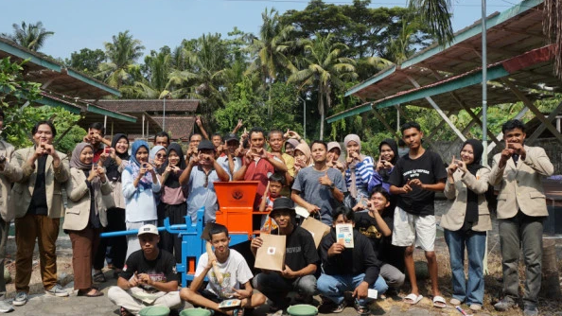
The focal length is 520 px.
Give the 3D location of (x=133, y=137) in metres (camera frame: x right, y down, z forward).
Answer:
(-9.47, -1.31, 32.86)

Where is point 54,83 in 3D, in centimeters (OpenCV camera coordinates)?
(-692, -227, 1542)

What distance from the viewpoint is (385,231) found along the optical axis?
5979 mm

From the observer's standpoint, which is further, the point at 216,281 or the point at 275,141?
the point at 275,141

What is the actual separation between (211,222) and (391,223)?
216cm

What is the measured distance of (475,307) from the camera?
566 centimetres

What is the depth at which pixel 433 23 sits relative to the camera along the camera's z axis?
27.5 feet

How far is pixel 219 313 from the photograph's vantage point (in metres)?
5.41

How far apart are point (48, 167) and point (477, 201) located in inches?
190

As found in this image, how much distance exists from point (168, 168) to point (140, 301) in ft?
5.48

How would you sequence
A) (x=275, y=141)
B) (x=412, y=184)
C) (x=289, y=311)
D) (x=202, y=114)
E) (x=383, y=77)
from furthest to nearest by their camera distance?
1. (x=202, y=114)
2. (x=383, y=77)
3. (x=275, y=141)
4. (x=412, y=184)
5. (x=289, y=311)

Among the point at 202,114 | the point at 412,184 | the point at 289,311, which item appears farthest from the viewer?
the point at 202,114

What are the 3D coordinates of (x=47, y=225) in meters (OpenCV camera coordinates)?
(-2.67, 0.77, 5.83)

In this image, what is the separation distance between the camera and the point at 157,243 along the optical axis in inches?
223

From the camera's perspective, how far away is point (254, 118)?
36838 millimetres

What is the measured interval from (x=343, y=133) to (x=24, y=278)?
123ft

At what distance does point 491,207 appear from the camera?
6.03 meters

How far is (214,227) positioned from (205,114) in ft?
124

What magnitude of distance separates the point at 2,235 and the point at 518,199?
5445 millimetres

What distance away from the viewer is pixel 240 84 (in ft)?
123

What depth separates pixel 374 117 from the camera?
137ft

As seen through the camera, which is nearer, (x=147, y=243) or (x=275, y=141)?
(x=147, y=243)

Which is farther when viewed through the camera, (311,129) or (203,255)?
(311,129)
